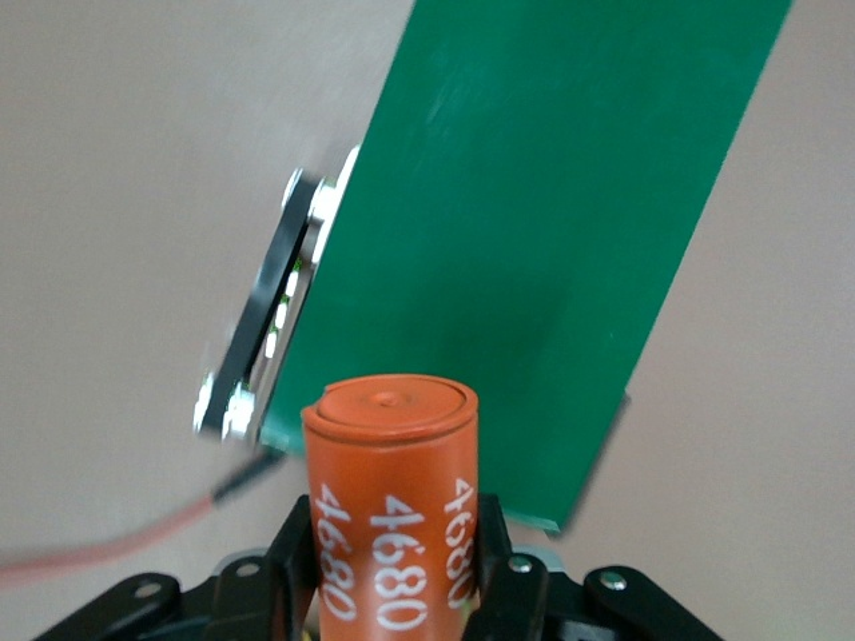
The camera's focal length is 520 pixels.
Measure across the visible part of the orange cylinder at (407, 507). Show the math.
Actual size ≈ 4.1 cm
Endpoints: (310, 507), (477, 507)
Apparent size = 477 - 310 = 167 px
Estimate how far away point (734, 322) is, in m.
0.317
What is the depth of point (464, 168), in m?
0.216
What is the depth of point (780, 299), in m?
0.318
